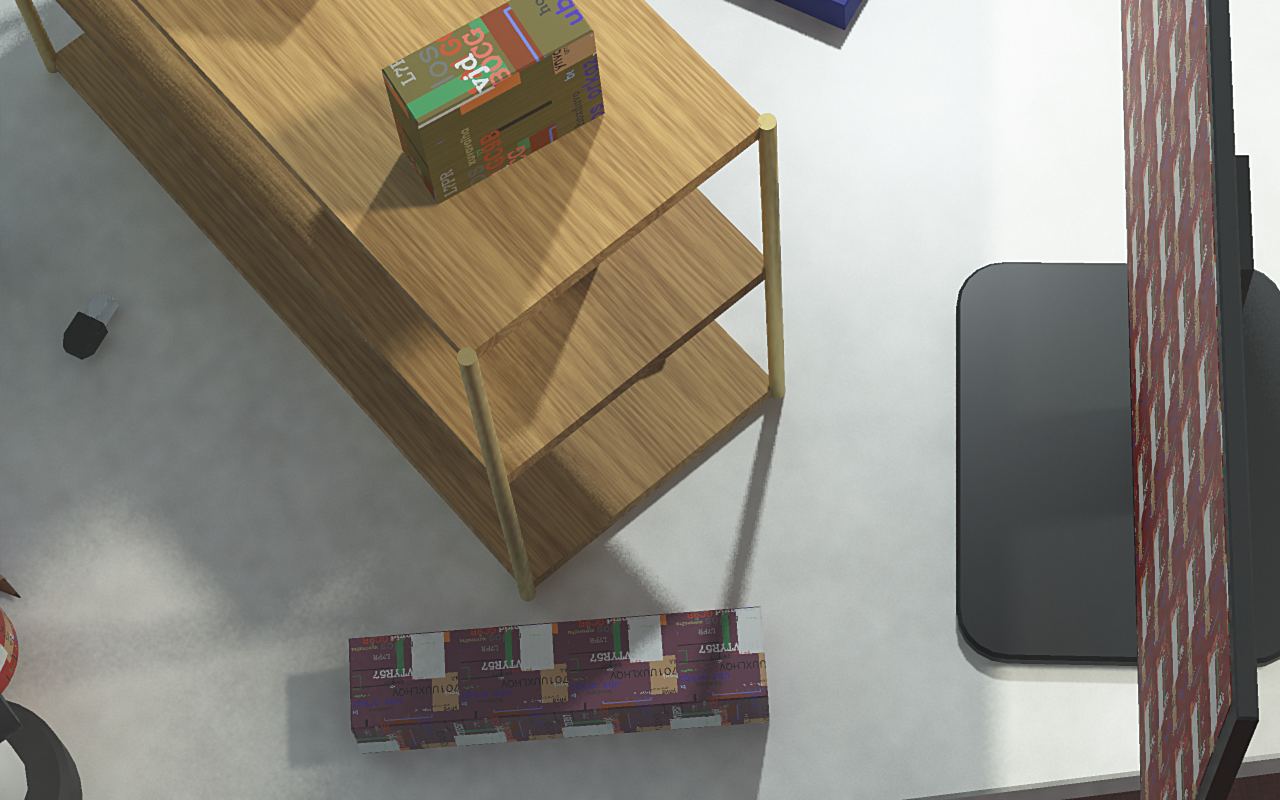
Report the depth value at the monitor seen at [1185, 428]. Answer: approximately 1.24 metres
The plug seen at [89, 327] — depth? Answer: approximately 1.63 metres
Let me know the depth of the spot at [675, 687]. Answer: approximately 1.50 metres
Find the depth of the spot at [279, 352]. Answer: approximately 1.63 metres
